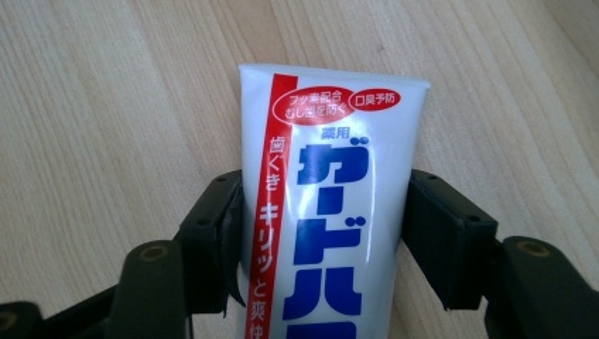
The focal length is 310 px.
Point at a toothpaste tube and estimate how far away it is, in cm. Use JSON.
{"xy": [329, 122], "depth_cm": 9.1}
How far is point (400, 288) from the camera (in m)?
0.107
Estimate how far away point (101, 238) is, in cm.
10.8
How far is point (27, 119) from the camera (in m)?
0.109
